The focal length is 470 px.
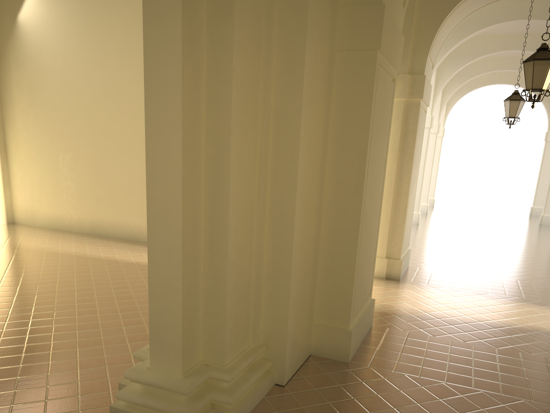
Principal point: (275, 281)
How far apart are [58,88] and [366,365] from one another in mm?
11040

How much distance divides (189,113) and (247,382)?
2.53 metres

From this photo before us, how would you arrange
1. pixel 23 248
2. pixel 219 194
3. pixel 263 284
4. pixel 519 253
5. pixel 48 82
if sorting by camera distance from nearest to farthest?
pixel 219 194
pixel 263 284
pixel 23 248
pixel 48 82
pixel 519 253

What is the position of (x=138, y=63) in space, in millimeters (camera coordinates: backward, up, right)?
(-11102, 5150, -3226)

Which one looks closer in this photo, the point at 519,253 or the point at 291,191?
the point at 291,191

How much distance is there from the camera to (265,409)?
4.71 meters

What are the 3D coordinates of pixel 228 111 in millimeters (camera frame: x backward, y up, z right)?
(-3883, 1407, -388)

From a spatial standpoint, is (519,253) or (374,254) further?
(519,253)

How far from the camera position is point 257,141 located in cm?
441

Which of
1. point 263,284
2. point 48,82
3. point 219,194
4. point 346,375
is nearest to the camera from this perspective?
point 219,194

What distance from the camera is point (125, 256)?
34.8 feet

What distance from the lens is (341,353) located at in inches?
231

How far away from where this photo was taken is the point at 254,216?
4.60 m

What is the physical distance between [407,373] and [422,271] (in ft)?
18.3

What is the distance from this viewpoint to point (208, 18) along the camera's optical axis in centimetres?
376

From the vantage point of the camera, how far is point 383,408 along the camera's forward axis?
4.84m

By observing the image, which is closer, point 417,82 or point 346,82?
point 346,82

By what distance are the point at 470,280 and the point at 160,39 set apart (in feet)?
28.0

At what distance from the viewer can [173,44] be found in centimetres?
355

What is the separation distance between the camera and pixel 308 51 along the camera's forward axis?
14.2 feet

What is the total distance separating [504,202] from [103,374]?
30563 millimetres

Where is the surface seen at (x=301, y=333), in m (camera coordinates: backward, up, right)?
(-5.48, -0.60, 0.30)

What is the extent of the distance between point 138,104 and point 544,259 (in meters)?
11.4
